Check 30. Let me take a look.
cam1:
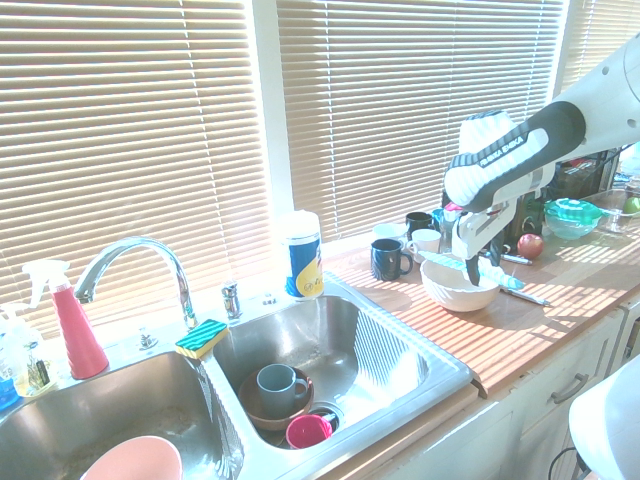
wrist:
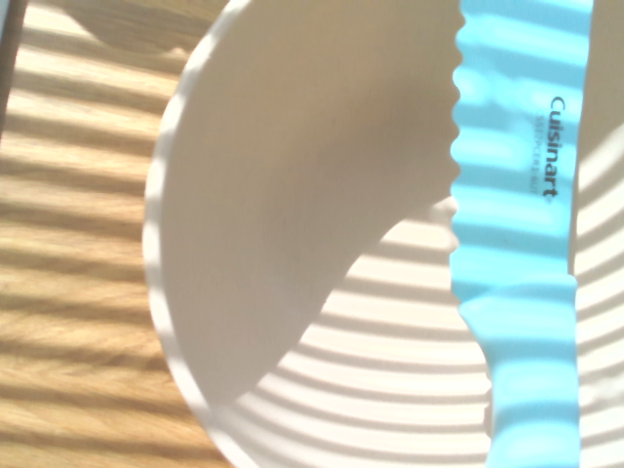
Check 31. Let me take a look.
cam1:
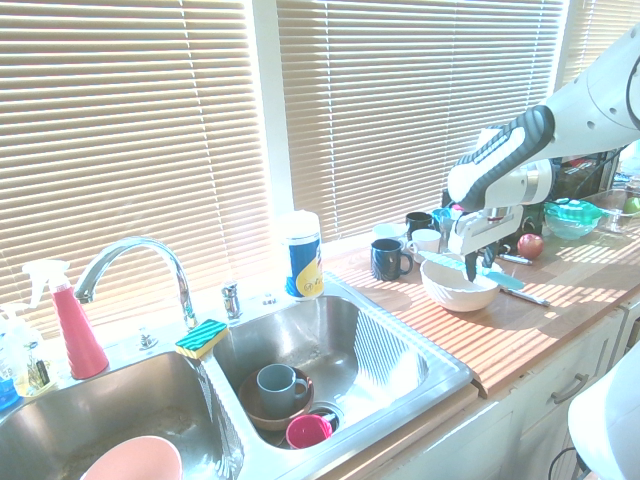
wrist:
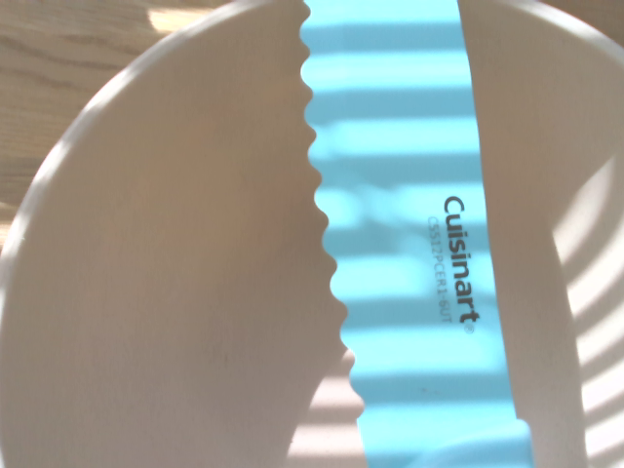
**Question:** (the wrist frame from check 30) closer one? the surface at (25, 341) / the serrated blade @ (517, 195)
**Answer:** serrated blade @ (517, 195)

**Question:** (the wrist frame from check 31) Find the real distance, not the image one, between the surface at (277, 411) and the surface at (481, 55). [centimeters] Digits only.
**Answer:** 14.4

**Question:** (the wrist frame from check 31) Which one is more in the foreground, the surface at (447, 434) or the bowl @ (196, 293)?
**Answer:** surface at (447, 434)

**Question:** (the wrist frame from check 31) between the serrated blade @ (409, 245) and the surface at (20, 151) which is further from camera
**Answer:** surface at (20, 151)

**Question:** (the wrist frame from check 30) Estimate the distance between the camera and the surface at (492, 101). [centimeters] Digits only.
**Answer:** 17.3

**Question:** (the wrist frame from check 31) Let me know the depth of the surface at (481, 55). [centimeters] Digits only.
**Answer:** 17.6

